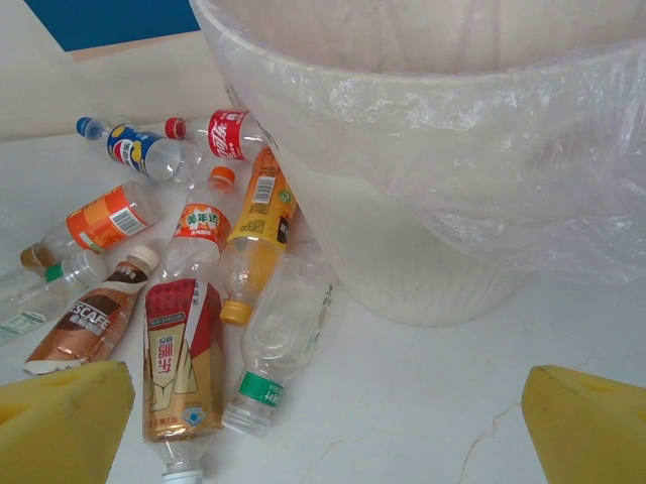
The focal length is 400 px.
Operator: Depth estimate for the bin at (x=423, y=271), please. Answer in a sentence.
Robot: The range from the camera to the bin at (x=423, y=271) is 0.259 m.
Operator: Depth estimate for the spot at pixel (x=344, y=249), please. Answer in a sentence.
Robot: The range from the camera to the spot at pixel (x=344, y=249) is 0.281 m.
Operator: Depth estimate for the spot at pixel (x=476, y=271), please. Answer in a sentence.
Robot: The range from the camera to the spot at pixel (x=476, y=271) is 0.255 m.
